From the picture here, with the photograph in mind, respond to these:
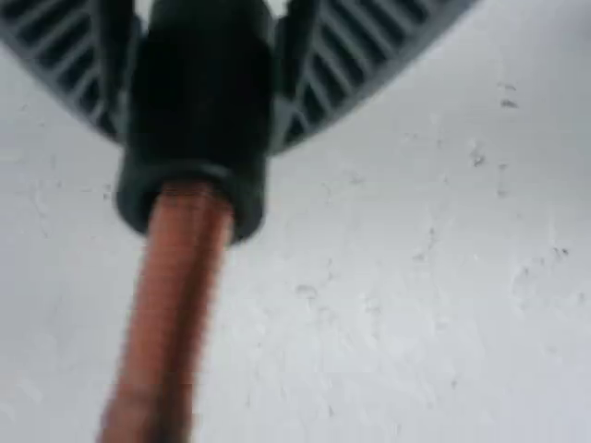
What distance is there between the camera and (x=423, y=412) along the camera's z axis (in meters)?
0.204

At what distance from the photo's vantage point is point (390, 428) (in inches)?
7.94

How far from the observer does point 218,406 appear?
0.211 metres

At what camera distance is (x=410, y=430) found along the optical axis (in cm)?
20.0

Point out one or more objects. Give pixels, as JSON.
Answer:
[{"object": "black sleeve", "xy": [196, 139]}]

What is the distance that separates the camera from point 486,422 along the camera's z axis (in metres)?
0.201
